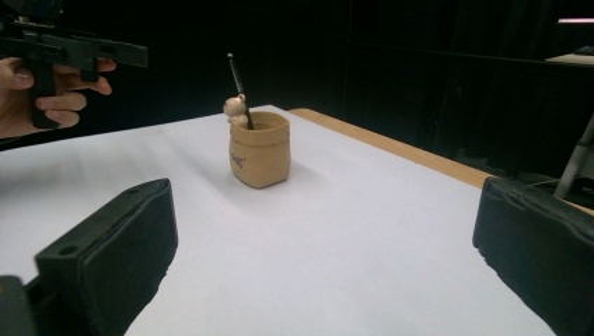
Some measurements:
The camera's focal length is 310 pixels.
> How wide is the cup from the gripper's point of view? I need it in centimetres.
7.5
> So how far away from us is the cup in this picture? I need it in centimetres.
35.2
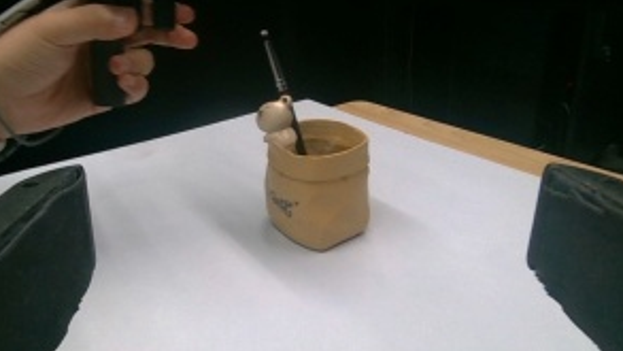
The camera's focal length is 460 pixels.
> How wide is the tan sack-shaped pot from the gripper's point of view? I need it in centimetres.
7.4
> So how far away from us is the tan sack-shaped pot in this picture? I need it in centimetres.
31.9
